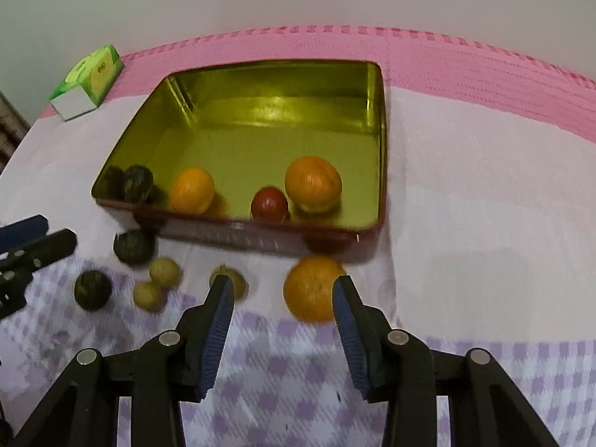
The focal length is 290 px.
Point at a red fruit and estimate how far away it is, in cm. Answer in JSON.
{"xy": [269, 205], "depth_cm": 20.0}
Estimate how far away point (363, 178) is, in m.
0.227
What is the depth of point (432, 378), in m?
0.057
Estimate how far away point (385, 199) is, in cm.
15.9
